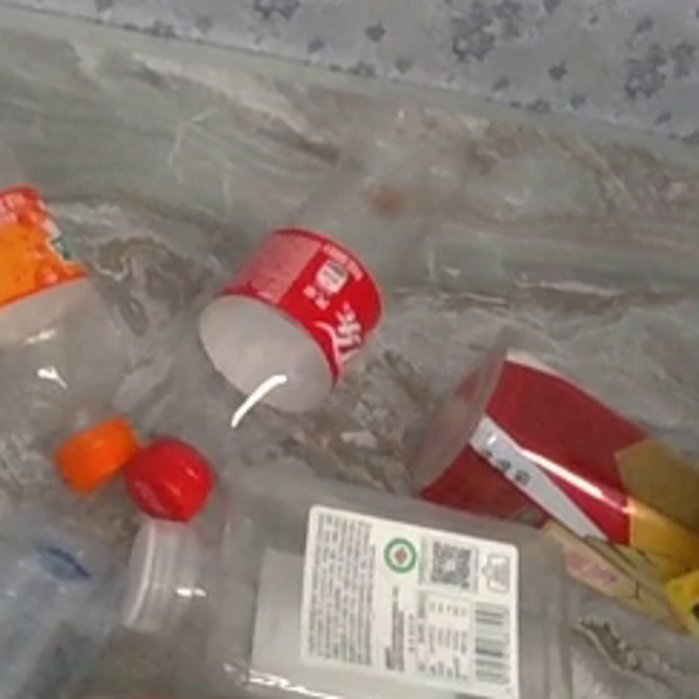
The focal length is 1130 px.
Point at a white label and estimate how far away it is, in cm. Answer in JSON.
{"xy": [413, 603], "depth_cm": 40.7}
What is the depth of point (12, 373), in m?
0.422
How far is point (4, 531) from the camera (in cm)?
41.5
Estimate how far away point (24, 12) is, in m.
0.551
